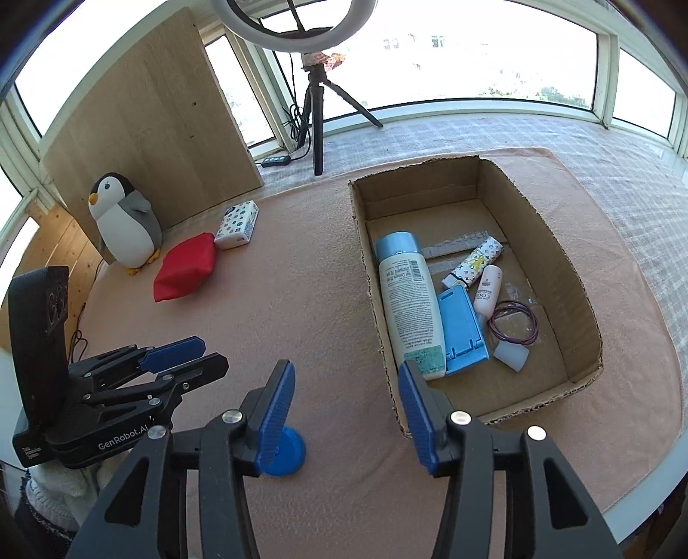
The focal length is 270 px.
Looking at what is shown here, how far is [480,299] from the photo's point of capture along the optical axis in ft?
0.69

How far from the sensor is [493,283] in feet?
0.70

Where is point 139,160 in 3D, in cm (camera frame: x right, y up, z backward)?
(-40.4, 27.3, -34.9)

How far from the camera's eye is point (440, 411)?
8.3 cm

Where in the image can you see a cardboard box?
(572, 277)

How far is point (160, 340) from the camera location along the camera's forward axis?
12.71 inches

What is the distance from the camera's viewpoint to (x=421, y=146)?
0.39 m

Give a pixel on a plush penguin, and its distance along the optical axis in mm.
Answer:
(125, 219), 352 mm

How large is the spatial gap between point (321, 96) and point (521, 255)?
1.212ft

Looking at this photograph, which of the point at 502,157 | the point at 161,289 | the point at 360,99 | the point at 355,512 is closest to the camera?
the point at 355,512

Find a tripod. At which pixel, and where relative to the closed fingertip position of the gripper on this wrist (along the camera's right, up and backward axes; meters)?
(316,108), offset (-0.047, 0.341, -0.213)

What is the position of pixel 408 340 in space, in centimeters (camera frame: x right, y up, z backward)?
(4.9, -3.2, -20.4)

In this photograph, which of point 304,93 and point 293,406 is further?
point 304,93

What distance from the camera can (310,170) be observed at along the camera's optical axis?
1.392ft

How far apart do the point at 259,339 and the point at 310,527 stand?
0.661 ft

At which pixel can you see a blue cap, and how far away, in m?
(290, 453), 0.199 m

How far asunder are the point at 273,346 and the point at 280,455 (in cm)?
11.3

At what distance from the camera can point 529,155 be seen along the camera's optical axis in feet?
1.05

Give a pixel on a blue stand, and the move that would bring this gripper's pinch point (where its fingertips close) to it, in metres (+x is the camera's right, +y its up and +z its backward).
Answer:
(462,331), offset (0.094, 0.011, -0.073)

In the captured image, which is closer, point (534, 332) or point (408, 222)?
point (534, 332)

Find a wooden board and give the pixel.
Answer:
[146, 112]

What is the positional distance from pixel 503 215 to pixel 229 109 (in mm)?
435

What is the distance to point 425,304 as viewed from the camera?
0.21m
